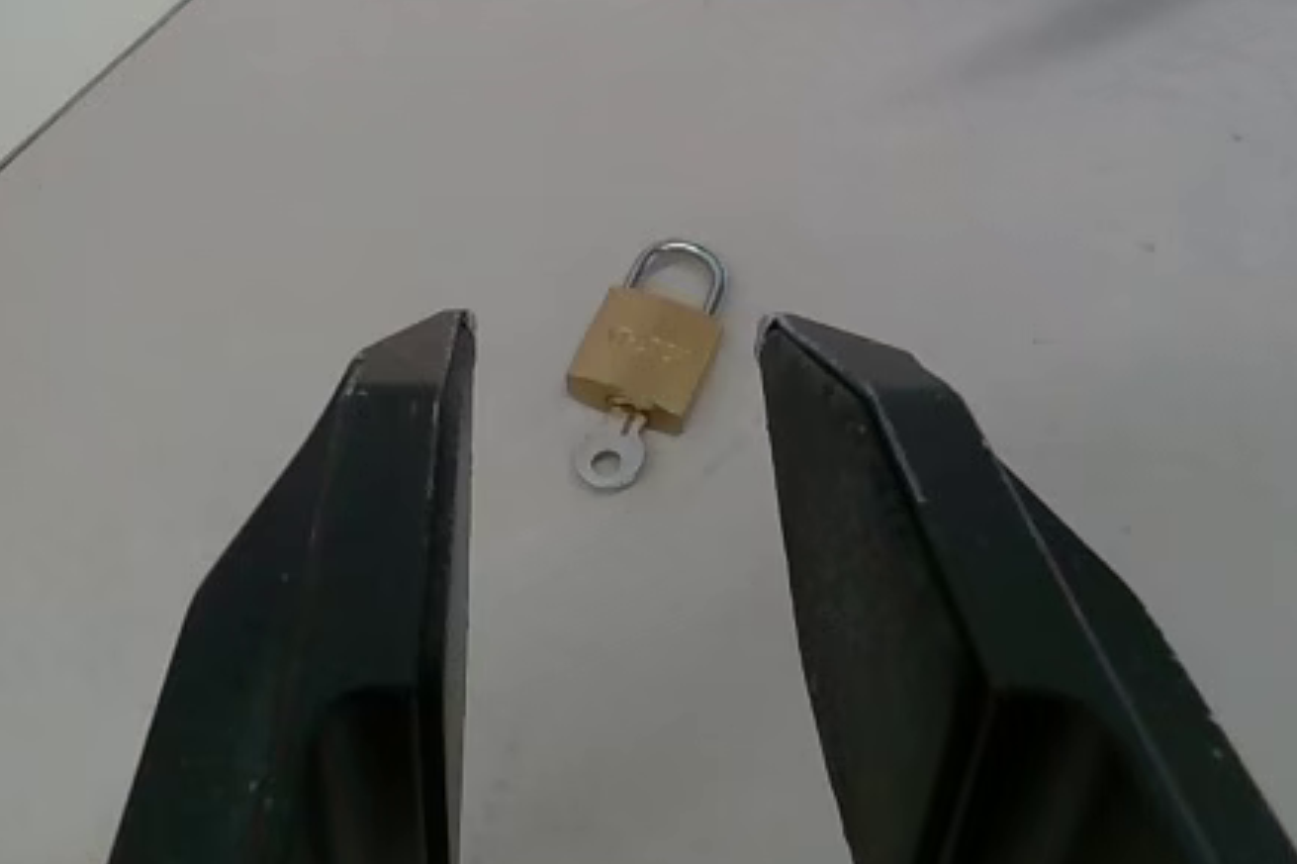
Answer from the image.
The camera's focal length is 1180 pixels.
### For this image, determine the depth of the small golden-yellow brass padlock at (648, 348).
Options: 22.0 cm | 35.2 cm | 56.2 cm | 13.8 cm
22.0 cm

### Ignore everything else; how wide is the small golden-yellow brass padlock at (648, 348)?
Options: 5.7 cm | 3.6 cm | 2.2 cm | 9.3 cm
2.2 cm

